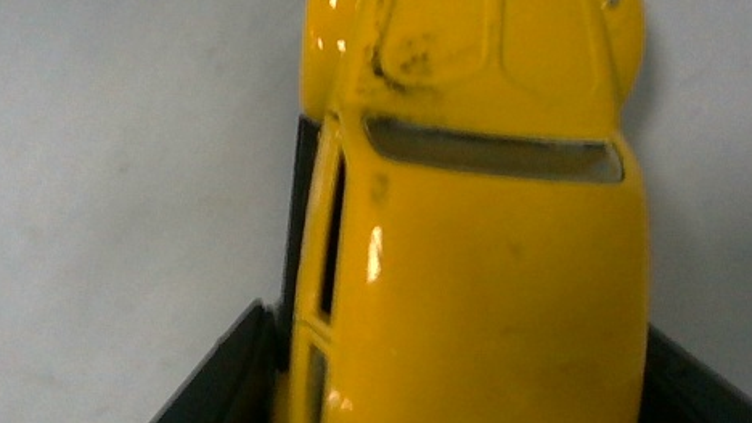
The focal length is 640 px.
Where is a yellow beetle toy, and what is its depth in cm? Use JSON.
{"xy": [473, 230], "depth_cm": 7.1}
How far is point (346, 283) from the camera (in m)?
0.07
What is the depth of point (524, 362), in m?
0.07
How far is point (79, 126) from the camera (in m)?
0.11
